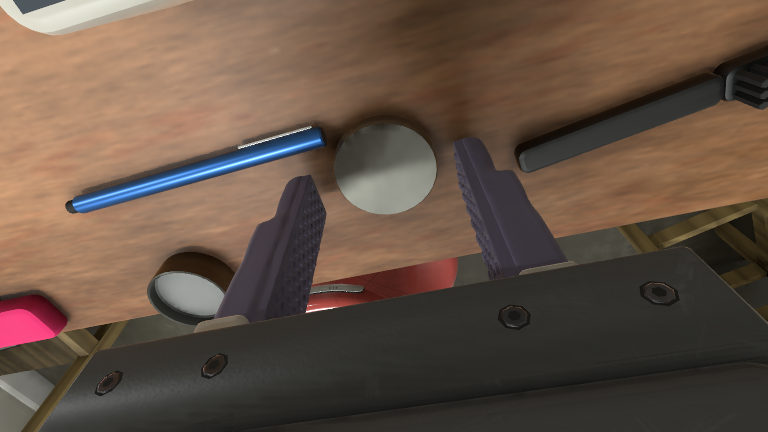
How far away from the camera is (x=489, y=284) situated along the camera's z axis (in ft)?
0.211

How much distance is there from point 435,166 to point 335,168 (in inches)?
1.61

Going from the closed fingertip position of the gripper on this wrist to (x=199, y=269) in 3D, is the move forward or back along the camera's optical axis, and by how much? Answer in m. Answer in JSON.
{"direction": "forward", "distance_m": 0.029}

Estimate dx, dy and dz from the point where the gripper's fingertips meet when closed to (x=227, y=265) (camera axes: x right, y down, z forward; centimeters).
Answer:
(-8.1, 4.0, 4.2)

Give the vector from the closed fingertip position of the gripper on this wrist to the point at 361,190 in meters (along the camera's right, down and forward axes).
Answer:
(-0.010, 0.004, 0.009)

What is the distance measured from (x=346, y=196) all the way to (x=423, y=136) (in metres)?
0.041

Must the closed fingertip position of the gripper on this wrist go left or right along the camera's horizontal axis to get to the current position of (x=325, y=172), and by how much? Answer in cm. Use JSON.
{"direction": "left", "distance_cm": 2.6}

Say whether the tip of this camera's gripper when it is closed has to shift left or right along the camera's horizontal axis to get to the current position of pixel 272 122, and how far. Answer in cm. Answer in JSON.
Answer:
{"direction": "left", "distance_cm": 4.5}

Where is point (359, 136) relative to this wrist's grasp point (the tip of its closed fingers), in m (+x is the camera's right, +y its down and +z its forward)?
(-0.010, -0.016, -0.005)

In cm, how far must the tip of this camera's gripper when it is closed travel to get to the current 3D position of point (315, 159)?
3.2

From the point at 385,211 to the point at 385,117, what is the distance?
0.041m

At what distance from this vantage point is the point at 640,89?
14.4cm

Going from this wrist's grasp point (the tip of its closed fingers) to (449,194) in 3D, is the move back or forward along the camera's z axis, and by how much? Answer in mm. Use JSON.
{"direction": "forward", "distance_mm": 18}

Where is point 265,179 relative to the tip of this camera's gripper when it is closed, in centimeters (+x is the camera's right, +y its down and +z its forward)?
(-5.3, -0.1, 1.4)

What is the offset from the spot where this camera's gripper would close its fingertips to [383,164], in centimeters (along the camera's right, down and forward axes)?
(-0.1, -0.6, 0.2)

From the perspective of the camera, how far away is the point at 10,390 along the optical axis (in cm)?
141.6

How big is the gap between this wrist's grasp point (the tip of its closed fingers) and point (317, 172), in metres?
0.032

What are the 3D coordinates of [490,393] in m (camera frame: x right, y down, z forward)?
(0.014, 0.024, 0.051)

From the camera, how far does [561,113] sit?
14.9 cm

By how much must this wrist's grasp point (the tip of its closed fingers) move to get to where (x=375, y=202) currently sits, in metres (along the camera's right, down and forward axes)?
(-0.005, 0.009, 0.012)
